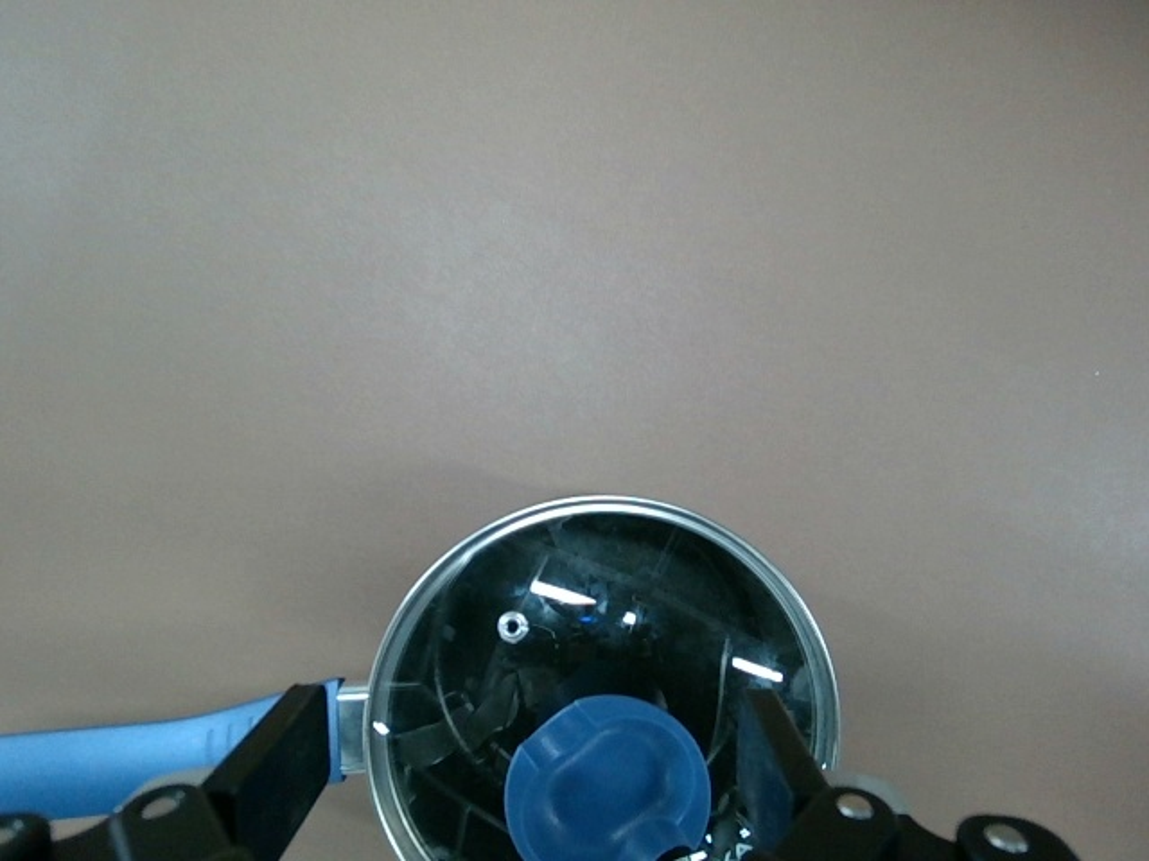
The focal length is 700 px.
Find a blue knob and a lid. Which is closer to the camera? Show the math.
Blue knob: at (607, 784), depth ~ 21.1 cm
Lid: at (593, 596), depth ~ 26.4 cm
Depths: 21.1 < 26.4
Answer: blue knob
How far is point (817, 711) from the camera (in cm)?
26.6
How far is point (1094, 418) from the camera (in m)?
0.34
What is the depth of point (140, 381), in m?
0.33
